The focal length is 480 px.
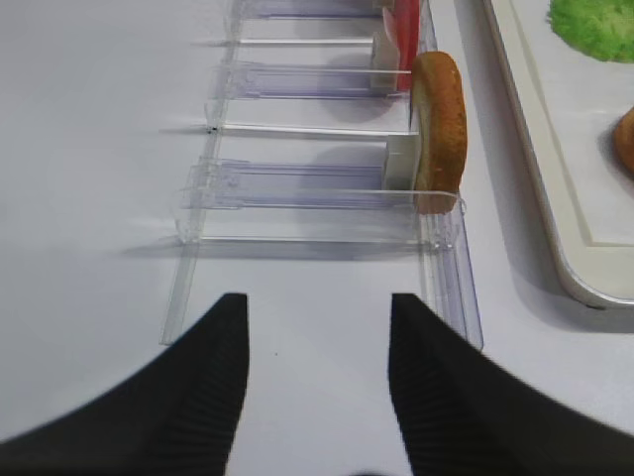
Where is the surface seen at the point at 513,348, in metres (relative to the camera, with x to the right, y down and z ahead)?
(0.113, 0.078, 0.284)

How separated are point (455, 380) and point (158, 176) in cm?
32.0

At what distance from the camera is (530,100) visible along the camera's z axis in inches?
15.66

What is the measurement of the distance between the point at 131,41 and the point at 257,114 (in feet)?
0.512

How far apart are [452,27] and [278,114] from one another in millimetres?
194

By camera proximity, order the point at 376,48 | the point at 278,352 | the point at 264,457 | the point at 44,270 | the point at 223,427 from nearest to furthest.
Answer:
the point at 223,427 < the point at 264,457 < the point at 278,352 < the point at 44,270 < the point at 376,48

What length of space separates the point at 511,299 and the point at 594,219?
0.088 meters

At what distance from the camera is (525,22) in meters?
0.455

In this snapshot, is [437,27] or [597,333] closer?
[597,333]

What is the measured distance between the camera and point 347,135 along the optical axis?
0.381 m

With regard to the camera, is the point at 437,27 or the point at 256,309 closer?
the point at 256,309

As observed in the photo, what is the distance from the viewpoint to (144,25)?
465 millimetres

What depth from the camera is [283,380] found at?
27.4 centimetres

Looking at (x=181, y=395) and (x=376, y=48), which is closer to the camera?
(x=181, y=395)

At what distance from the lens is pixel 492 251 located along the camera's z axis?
12.62 inches

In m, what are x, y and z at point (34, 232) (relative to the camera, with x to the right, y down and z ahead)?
(-0.194, 0.012, 0.334)

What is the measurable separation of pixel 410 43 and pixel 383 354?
216 mm

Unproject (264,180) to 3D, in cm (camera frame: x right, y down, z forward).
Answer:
(-4.0, -2.5, 35.7)

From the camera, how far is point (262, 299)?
0.303 metres

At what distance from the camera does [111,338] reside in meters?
0.290

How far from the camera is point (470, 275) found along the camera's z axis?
0.311 m

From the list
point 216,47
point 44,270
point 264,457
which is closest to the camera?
point 264,457

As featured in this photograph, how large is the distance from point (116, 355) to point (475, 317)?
0.214 metres
